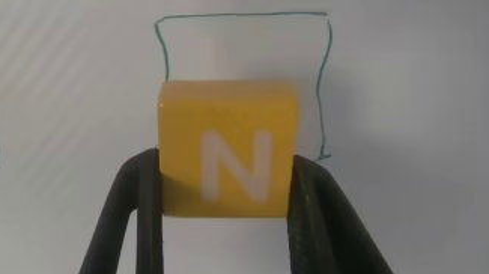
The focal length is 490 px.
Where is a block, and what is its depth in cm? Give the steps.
Position in the image: (226, 119)
Endpoints: (228, 80), (228, 216)
Span in pixels = 216 - 80 = 136 px
Actual span ~ 3.3 cm
Distance = focal length * actual span / span in pixels = 490 * 3.3 / 136 = 11.9 cm
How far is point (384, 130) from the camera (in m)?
0.152
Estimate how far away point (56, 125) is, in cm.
16.1
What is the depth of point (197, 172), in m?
0.116
